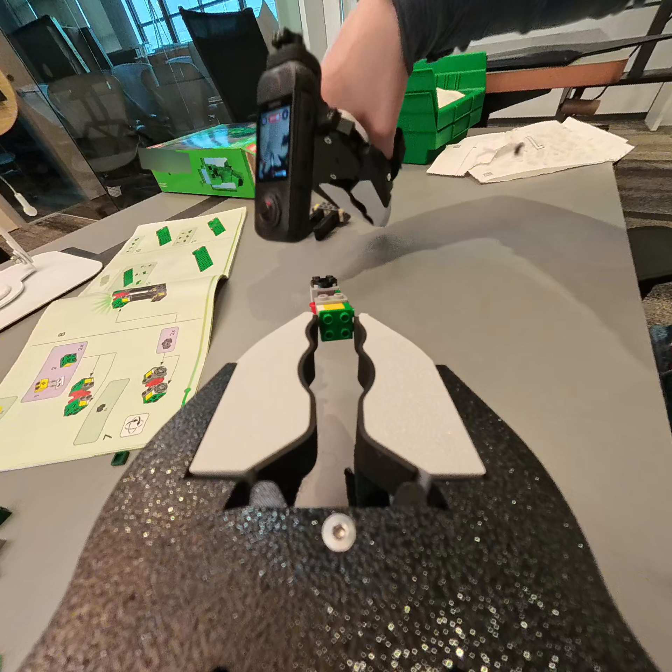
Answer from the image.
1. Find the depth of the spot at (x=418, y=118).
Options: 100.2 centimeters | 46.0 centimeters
46.0 centimeters
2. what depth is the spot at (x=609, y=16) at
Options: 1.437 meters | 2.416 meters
2.416 meters
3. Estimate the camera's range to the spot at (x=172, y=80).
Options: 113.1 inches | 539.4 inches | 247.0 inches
113.1 inches
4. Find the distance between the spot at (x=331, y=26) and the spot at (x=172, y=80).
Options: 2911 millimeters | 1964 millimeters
1964 millimeters
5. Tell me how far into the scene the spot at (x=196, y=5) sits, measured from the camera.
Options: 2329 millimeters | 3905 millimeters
3905 millimeters
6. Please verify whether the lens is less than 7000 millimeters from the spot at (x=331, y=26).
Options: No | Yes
Yes
